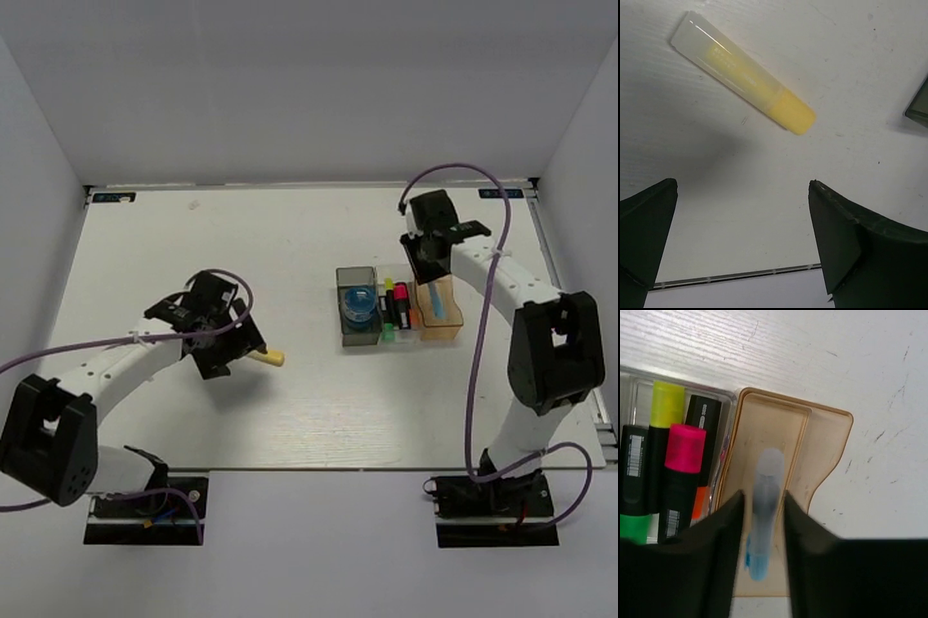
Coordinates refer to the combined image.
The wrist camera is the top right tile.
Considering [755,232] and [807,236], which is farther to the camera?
[807,236]

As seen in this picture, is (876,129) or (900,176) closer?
(876,129)

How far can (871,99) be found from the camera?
242 mm

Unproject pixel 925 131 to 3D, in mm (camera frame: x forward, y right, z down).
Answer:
(312, 178, -26)

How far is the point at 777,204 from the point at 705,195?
3.32 inches

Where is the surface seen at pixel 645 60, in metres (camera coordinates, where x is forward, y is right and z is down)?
(0.141, -0.075, -0.055)

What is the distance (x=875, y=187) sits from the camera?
0.34 meters

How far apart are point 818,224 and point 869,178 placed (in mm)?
208

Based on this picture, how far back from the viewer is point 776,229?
0.29 metres

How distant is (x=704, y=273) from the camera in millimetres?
285

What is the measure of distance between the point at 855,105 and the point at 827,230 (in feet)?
0.51

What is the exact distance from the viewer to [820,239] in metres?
0.13

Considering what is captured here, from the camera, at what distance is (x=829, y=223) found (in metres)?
0.11

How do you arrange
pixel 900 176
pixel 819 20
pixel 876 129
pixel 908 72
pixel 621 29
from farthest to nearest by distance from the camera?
pixel 900 176 > pixel 876 129 > pixel 908 72 > pixel 819 20 > pixel 621 29

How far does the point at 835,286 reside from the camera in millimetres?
103

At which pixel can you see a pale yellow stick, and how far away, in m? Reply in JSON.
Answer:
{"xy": [742, 80], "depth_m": 0.159}

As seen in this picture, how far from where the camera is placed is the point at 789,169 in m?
0.25

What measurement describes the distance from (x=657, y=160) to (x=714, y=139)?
0.149 feet
